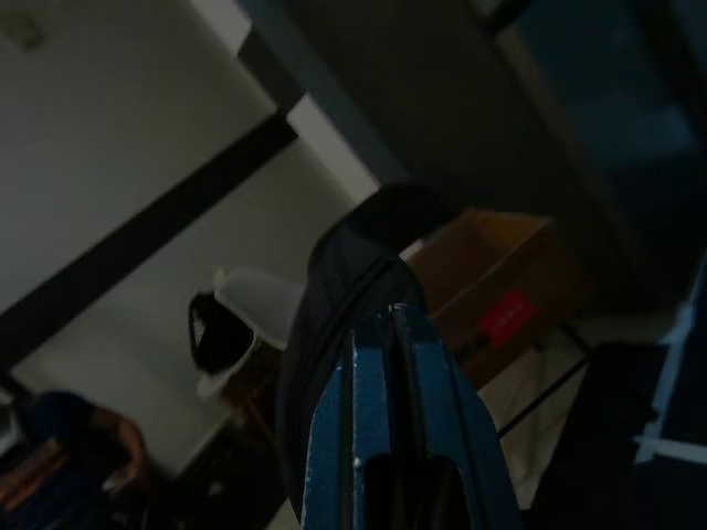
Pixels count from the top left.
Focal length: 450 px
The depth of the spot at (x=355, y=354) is 8.0 cm.
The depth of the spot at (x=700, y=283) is 104.3 cm.
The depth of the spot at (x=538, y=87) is 90.8 cm.
